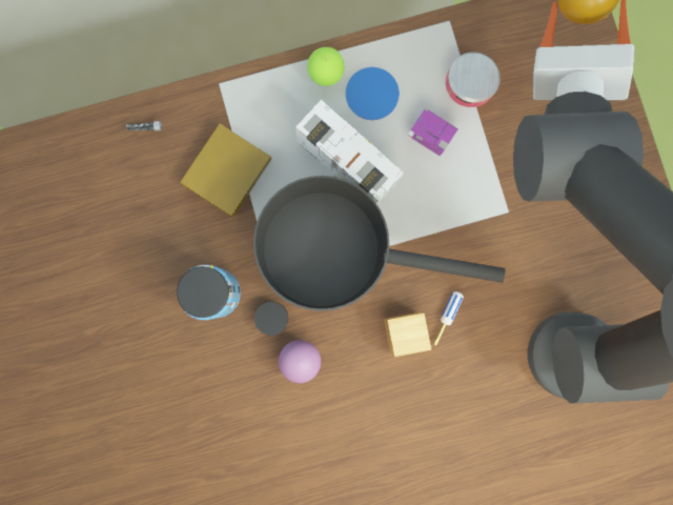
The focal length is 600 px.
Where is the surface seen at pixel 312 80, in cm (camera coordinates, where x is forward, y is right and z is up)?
(99.9, -4.0, 28.6)

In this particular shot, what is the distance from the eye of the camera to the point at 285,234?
994 mm

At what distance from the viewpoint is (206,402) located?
973 millimetres

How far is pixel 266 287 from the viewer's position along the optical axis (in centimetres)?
99.1

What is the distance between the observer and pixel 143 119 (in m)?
1.007

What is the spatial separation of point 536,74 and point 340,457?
2.121ft

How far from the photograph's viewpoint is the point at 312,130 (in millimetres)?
922

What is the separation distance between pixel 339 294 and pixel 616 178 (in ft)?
1.522

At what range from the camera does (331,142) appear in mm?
921

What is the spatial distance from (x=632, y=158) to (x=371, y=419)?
0.547 metres

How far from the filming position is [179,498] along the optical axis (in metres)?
0.960

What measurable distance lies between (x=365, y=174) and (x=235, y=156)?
0.223 m

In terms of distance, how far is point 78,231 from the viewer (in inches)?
38.90

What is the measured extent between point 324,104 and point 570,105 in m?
0.356

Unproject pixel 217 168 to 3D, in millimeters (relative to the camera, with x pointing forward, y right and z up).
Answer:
(980, -196, 137)

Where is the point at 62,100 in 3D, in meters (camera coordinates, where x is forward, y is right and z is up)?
(1.672, -0.771, 0.428)

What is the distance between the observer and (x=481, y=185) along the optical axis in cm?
101.5
